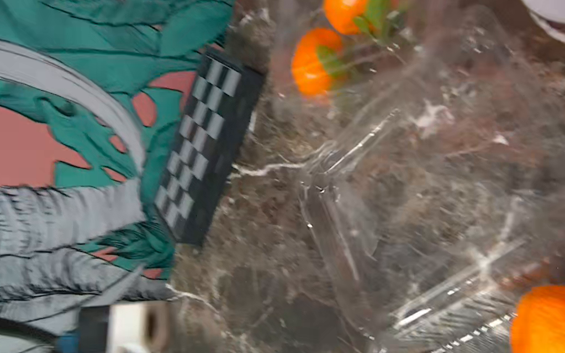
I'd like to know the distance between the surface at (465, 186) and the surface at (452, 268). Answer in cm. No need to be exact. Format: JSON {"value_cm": 6}
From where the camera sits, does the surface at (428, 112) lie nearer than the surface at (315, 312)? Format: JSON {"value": true}
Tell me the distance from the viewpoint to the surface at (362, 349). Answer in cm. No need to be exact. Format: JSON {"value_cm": 30}
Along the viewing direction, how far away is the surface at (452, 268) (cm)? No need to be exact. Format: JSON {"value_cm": 25}
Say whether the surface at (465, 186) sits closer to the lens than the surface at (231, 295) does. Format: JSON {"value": true}
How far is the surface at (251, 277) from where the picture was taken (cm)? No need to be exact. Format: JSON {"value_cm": 44}
